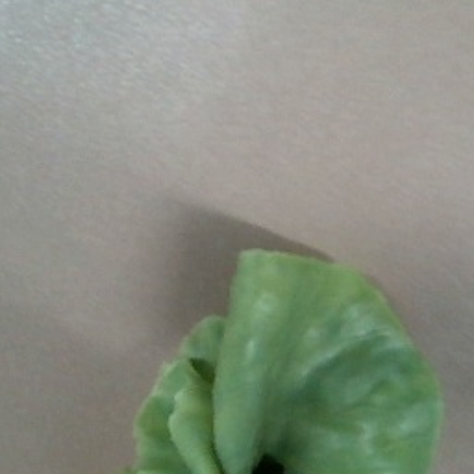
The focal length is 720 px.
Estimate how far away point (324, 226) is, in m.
0.157
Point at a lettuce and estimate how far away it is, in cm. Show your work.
Location: (308, 378)
Endpoints: (143, 408), (439, 418)
Span in the image = √((439 - 143)² + (418 - 408)²) = 296 px
Physical span ≈ 6.3 cm
Depth = focal length · physical span / span in the image = 720 · 6.3 / 296 = 15.3 cm
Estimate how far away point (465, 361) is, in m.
0.161
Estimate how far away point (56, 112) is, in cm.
15.4
